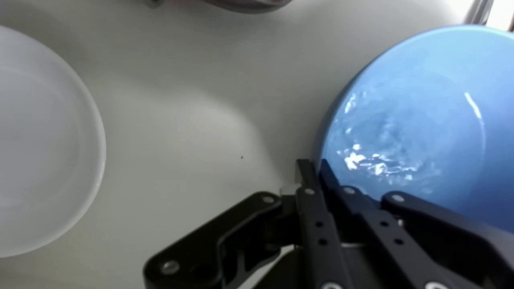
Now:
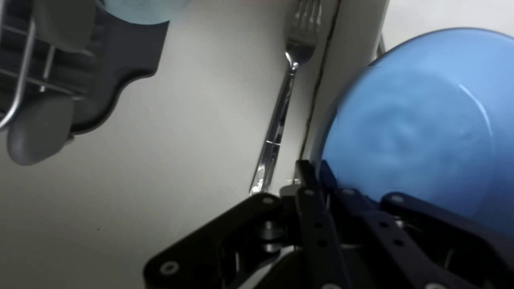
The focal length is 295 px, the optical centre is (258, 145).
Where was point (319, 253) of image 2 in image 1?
on the gripper
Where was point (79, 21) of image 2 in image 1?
out of view
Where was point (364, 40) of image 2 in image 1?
out of view
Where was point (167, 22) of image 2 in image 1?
out of view
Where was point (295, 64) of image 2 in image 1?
out of view
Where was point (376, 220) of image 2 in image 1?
on the gripper
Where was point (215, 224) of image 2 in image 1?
on the gripper
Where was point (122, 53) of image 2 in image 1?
out of view
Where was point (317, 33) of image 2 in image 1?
out of view
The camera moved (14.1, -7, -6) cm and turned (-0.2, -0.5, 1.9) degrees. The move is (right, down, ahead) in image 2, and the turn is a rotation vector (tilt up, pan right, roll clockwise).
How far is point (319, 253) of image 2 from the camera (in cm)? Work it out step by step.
In image 1: it moves with the camera, so can't triangulate
Depth ≈ 8.3 cm
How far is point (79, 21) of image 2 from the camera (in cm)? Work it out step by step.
In image 1: out of view, so can't triangulate
Depth ≈ 15.7 cm
